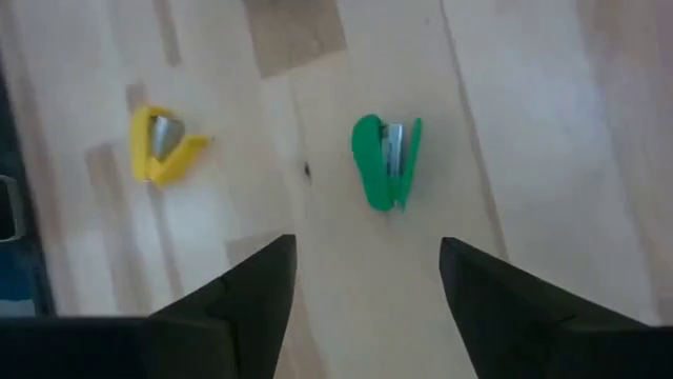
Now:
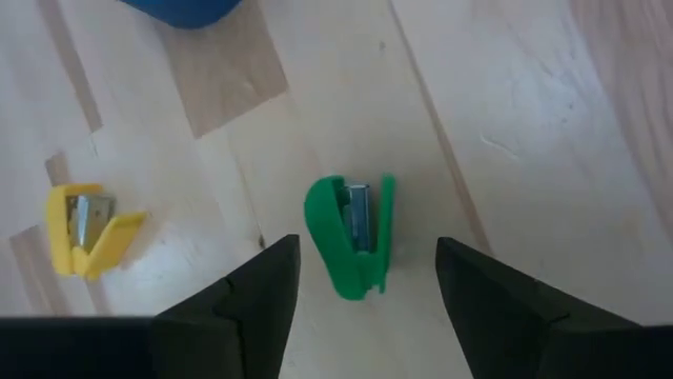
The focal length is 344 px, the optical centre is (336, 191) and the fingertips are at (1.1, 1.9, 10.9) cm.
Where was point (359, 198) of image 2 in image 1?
[394, 134]
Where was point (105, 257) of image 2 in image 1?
[172, 170]
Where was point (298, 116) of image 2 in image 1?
[351, 70]
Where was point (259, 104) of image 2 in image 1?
[321, 58]
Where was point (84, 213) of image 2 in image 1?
[161, 131]
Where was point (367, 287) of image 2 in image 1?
[393, 202]
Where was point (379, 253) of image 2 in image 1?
[405, 178]
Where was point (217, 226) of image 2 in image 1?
[270, 154]
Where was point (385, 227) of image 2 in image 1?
[412, 159]
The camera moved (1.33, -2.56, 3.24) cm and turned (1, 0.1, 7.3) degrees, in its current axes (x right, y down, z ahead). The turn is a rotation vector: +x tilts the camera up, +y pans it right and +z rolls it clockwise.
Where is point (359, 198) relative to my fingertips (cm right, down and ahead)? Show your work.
In image 1: (394, 134)
Lens distortion: small
Without the rotation = (394, 134) rotated by (-1, -0.1, -7.3) degrees = (386, 133)
Disparity in y = 133 - 198 = -65 px
Pixels from centre = 133 - 191 = -58 px
Depth = (focal length · move down - pixels from centre · move ahead) / disparity = (344 · (-2.56) - (-58) · 3.24) / (-65) = (-880.64 - (-187.92)) / (-65) = -692.72 / (-65) = 10.7 cm
Right of the camera = (x - centre x) · depth / focal length = (359 - 336) · 10.7 / 344 = 0.7 cm
Down from the camera = (y - centre y) · depth / focal length = (198 - 191) · 10.7 / 344 = 0.2 cm
From the fingertips = (right, down, depth) - fingertips = (0.7, 0.2, 10.7) - (1.1, 1.9, 10.9) = (-0.4, -1.7, -0.2) cm
Would the fingertips close on that exact spot? maybe
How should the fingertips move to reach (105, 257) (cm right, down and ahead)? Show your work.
In image 1: (172, 170)
Lens distortion: small
Without the rotation = (172, 170) rotated by (-1, -0.1, -7.3) degrees = (170, 197)
Disparity in x = 170 - 105 = 65 px
Pixels from centre = 170 - 336 = -166 px
Depth = (focal length · move right - pixels from centre · move ahead) / disparity = (344 · 1.33 - (-166) · 3.24) / 65 = (457.52 - (-537.84)) / 65 = 995.36 / 65 = 15.3 cm
Right of the camera = (x - centre x) · depth / focal length = (105 - 336) · 15.3 / 344 = -10.3 cm
Down from the camera = (y - centre y) · depth / focal length = (257 - 191) · 15.3 / 344 = 2.9 cm
From the fingertips = (right, down, depth) - fingertips = (-10.3, 2.9, 15.3) - (1.1, 1.9, 10.9) = (-11.4, 1.0, 4.4) cm
Would the fingertips close on that exact spot? no
